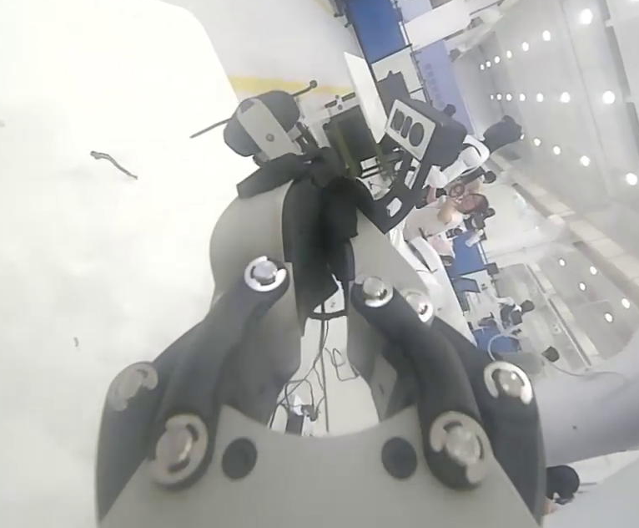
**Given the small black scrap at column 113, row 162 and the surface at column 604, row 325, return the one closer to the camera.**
the small black scrap at column 113, row 162

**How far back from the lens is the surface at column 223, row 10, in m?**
2.191 m

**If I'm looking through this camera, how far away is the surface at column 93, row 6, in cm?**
43.9 cm

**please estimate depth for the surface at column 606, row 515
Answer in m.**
0.333 m

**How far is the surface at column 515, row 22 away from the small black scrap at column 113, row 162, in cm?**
870.3 cm

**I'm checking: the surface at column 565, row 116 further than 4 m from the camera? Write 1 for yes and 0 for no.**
1

